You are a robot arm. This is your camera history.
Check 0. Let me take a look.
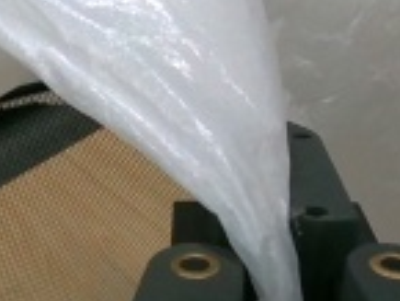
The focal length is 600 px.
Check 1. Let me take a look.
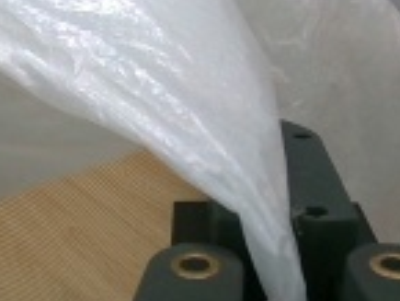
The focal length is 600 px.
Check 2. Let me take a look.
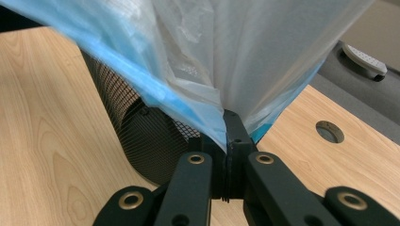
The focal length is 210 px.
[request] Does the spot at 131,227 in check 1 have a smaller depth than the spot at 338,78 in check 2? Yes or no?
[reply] Yes.
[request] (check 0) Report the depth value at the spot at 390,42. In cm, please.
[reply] 17.4 cm.
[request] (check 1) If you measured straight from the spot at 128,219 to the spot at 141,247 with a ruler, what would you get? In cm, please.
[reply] 4.6 cm.
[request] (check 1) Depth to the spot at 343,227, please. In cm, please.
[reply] 8.0 cm.
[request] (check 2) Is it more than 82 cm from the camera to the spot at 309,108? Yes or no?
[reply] No.
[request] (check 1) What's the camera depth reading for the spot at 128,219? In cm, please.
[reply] 65.3 cm.
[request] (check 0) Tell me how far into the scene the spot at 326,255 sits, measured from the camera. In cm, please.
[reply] 8.0 cm.
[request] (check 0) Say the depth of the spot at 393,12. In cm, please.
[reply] 17.3 cm.
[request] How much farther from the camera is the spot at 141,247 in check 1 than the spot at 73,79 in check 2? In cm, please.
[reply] 25.1 cm.
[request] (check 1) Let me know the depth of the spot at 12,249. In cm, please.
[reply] 63.2 cm.
